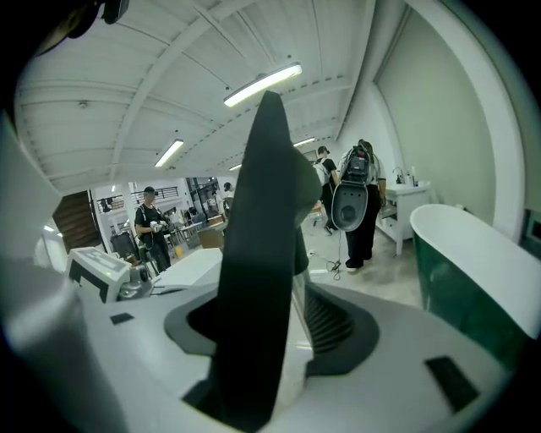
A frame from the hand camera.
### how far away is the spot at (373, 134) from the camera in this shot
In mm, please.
It's 1837 mm away.

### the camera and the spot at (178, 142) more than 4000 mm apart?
No

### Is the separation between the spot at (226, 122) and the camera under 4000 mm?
Yes

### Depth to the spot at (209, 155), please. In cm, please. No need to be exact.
365 cm from the camera.

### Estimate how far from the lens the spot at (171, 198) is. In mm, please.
Estimated at 4295 mm.

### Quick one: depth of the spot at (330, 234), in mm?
2318 mm or so.

